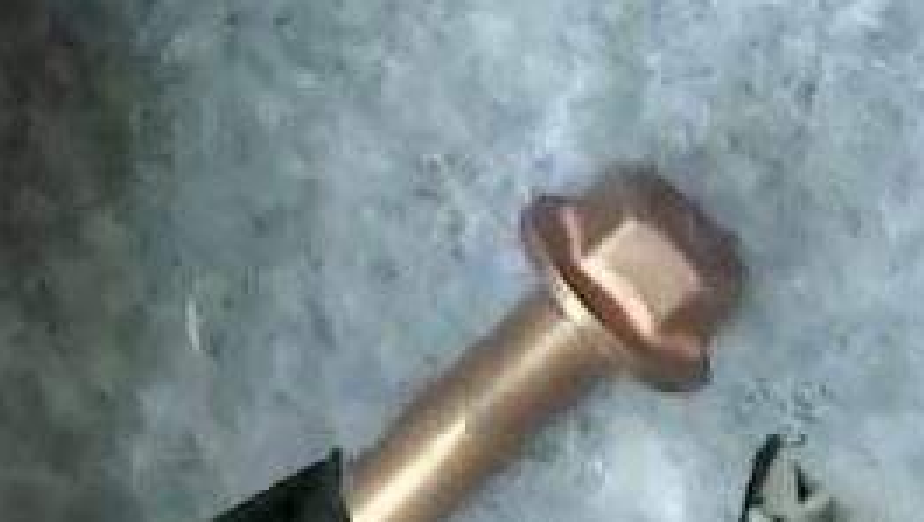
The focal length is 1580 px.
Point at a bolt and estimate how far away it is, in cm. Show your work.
Location: (533, 352)
Edge pixels: (379, 438), (722, 227)
Apparent size = sqrt((722 - 379)^2 + (438 - 227)^2) = 403 px
True size: about 3.7 cm
Distance from the camera = focal length * true size / apparent size = 1580 * 3.7 / 403 = 14.5 cm
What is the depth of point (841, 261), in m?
0.14
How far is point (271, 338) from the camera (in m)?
0.14
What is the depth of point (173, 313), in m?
0.14
